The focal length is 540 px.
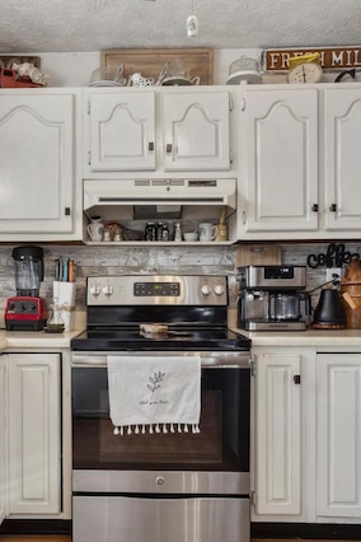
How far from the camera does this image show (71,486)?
2299 millimetres

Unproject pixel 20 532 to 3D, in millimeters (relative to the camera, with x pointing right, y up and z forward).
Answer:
(-735, -1203, 2329)

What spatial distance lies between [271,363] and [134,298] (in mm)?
811

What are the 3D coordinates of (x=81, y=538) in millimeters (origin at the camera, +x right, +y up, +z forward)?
(-433, -1169, 2236)

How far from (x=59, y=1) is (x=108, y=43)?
48cm

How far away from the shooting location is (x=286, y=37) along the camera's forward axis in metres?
3.05

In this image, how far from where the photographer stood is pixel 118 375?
225cm

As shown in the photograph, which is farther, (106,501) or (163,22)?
(163,22)

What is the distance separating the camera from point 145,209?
9.66 ft

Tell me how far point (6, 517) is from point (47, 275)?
1.28m

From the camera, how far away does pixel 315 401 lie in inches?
95.7

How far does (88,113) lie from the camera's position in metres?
2.74

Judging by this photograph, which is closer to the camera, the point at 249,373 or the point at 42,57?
the point at 249,373

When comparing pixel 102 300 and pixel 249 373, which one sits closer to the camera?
pixel 249 373

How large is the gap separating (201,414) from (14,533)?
1033 mm

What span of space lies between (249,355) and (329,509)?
791 mm

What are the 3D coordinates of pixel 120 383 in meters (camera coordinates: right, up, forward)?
(-0.26, -0.48, 2.24)

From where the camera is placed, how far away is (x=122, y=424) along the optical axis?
223 centimetres

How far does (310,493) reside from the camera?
95.1 inches

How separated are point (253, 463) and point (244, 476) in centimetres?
12

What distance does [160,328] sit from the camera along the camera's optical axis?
102 inches
